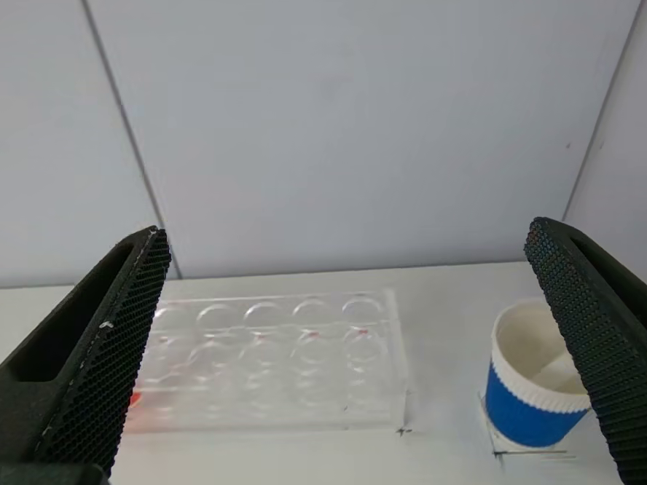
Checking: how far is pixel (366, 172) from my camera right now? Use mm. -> 433 millimeters
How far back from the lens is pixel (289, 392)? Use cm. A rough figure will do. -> 38 centimeters
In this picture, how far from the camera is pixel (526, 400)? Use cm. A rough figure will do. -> 29 centimeters
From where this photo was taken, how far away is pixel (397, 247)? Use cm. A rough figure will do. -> 49 centimeters
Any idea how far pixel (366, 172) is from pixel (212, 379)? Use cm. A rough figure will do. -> 22 centimeters
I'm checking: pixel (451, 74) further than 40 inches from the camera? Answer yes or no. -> no
